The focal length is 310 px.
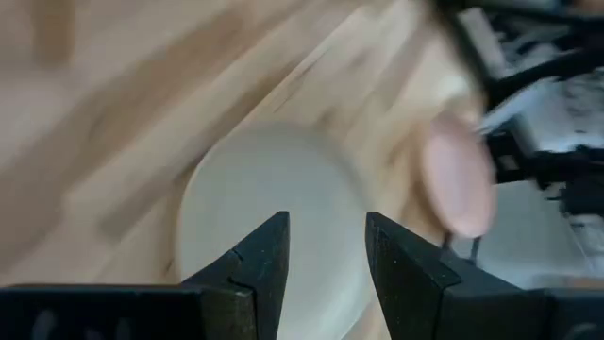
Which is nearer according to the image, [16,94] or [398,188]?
[16,94]

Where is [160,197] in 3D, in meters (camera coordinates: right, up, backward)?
(-0.108, -0.019, -0.230)

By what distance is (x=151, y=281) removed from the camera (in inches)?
8.49

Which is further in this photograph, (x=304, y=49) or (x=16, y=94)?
(x=304, y=49)

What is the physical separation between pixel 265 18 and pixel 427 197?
12.65 inches

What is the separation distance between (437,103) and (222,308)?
0.553m

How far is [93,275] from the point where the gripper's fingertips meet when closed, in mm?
177

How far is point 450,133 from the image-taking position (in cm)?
50.3

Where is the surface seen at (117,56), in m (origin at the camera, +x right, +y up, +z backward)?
(-0.141, 0.088, -0.229)

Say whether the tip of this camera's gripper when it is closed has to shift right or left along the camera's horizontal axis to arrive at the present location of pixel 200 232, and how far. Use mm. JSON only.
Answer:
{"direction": "left", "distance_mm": 92}

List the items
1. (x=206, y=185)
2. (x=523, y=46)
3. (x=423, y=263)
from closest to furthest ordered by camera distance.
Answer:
(x=423, y=263) < (x=206, y=185) < (x=523, y=46)

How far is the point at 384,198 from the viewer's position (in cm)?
38.7

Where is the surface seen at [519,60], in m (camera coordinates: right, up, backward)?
(0.415, 0.215, -0.582)

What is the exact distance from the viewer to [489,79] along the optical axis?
62.4cm

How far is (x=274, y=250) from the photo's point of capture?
2.90 inches

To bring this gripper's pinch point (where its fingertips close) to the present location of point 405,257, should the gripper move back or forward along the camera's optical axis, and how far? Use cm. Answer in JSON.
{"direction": "back", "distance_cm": 3.6}

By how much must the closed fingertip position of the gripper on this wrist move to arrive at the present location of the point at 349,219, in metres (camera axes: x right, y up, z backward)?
(0.041, -0.034, -0.234)

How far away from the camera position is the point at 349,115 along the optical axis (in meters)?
0.376

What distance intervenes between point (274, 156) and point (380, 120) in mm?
184

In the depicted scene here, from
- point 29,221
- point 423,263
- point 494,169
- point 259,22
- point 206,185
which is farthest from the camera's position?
point 494,169

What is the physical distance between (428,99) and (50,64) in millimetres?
484

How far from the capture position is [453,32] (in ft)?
1.955

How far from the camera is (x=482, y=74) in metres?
0.626

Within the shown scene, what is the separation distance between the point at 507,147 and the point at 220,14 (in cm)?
68.8

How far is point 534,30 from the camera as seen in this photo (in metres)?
0.535

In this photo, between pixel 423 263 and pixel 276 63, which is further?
pixel 276 63

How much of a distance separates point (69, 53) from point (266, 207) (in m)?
0.187
